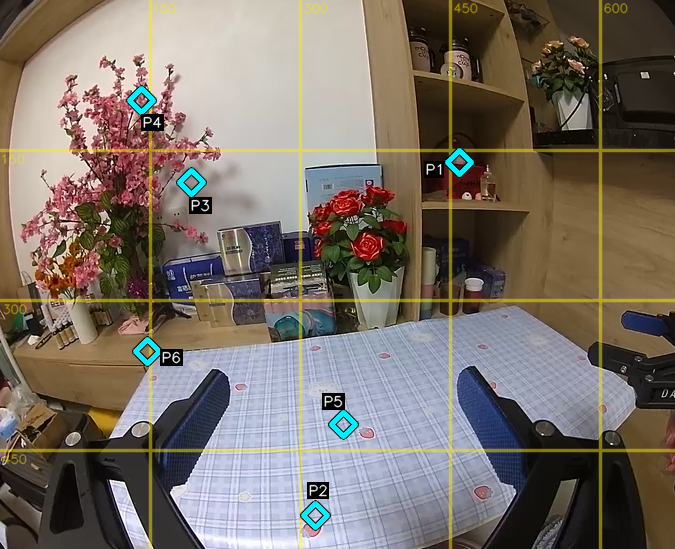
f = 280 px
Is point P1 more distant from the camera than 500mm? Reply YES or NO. YES.
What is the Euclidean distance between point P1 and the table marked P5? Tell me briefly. Roughly 930mm in a straight line.
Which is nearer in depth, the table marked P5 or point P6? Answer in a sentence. The table marked P5 is closest.
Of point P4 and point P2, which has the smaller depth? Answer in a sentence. It looks like point P2 is nearer.
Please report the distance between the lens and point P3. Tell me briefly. About 966mm.
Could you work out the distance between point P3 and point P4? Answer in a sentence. My estimate is 404mm.
